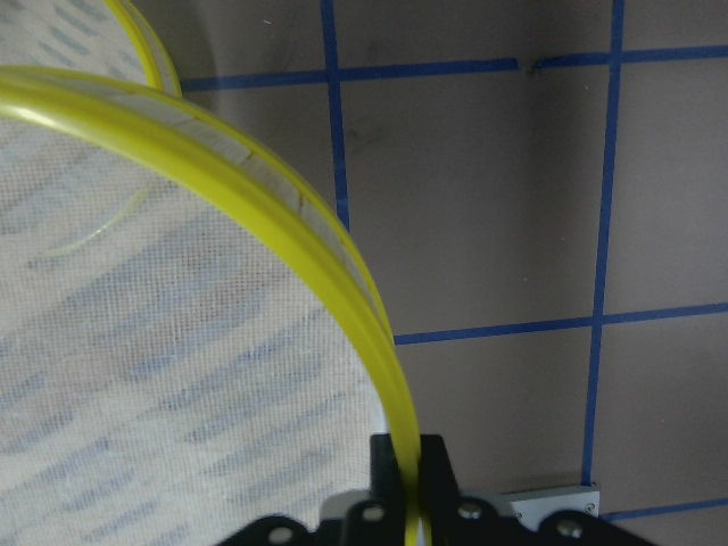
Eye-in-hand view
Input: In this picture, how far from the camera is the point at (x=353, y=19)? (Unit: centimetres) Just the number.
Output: 41.3
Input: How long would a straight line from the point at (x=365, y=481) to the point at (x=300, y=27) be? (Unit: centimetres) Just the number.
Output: 35.6
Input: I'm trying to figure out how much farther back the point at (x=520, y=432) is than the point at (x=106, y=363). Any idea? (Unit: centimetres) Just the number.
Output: 38.1
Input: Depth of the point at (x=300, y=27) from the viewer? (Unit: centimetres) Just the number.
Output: 41.1
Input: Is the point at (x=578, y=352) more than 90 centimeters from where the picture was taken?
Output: no
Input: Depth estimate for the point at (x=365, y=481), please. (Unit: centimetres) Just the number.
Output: 17.1
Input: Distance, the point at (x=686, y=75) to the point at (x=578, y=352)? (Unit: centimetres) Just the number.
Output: 26.3
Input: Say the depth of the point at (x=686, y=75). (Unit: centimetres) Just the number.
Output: 44.6
